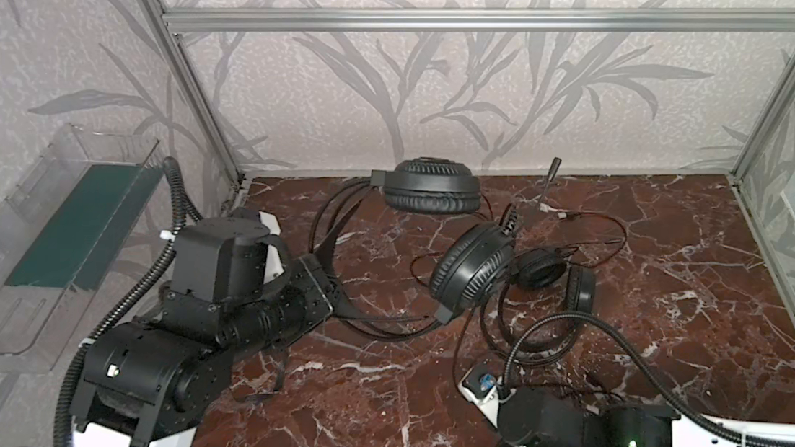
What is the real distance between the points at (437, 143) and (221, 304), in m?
0.845
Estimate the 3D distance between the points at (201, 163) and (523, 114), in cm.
70.7
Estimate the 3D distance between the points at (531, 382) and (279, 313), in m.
0.549
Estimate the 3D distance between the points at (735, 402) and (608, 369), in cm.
21.4
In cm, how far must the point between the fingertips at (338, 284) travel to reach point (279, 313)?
13.7
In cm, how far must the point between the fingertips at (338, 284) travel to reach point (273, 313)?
14.5
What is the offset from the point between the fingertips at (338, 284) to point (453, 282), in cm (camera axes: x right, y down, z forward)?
13.8, -1.6, -11.6
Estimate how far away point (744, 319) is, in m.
1.005
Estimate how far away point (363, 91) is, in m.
1.102
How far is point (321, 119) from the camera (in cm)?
116.1
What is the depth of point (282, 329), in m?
0.497
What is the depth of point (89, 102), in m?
0.813
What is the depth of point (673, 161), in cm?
126.5
